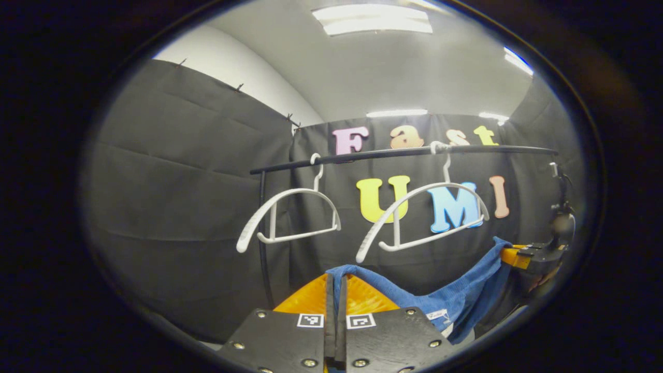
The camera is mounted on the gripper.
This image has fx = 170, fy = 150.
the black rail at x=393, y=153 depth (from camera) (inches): 13.2
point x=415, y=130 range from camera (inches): 44.2
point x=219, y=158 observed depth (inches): 32.0
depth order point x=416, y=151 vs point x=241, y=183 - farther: point x=241, y=183
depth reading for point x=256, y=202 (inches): 40.1
